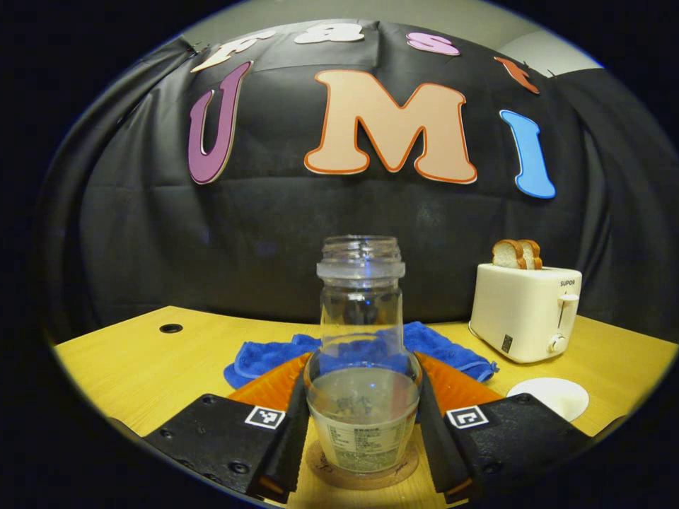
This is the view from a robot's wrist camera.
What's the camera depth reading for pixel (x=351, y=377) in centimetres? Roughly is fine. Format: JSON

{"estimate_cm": 8}

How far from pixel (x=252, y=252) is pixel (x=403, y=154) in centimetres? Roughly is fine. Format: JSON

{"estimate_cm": 36}

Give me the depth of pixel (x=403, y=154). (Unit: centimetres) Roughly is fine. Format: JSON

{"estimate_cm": 37}

